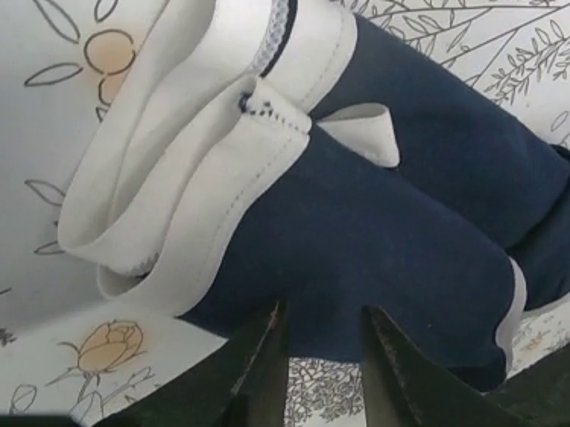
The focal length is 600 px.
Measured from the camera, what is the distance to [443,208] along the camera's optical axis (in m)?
0.157

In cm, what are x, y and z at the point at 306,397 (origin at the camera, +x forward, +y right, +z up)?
(22.1, 0.8, -6.9)

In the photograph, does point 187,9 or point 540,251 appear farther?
point 540,251

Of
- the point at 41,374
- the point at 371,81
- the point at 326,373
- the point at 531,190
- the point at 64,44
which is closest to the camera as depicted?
the point at 64,44

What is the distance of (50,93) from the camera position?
118 mm

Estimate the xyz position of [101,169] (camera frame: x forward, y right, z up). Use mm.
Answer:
(130, -39, 9)

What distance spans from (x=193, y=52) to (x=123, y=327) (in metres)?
0.080

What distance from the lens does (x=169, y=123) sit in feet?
0.413

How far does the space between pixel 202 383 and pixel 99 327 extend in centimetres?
7.4

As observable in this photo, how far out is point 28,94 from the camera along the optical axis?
0.383 ft

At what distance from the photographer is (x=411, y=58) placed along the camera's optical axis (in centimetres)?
14.1

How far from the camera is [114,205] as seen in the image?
13.1 centimetres

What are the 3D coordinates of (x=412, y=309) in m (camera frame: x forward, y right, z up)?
(0.169, 0.037, -0.028)

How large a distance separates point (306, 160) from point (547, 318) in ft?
0.682

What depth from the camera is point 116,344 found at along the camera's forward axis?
0.532 ft

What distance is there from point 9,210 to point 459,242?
11.1cm

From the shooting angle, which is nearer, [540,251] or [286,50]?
[286,50]

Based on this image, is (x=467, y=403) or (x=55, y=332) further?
(x=55, y=332)

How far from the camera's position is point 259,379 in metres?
0.095

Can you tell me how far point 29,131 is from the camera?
120mm

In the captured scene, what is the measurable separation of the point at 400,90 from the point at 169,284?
7.0 cm

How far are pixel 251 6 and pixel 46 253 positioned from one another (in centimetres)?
7.1

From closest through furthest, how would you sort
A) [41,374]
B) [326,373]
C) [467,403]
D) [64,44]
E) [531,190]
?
[467,403], [64,44], [41,374], [531,190], [326,373]
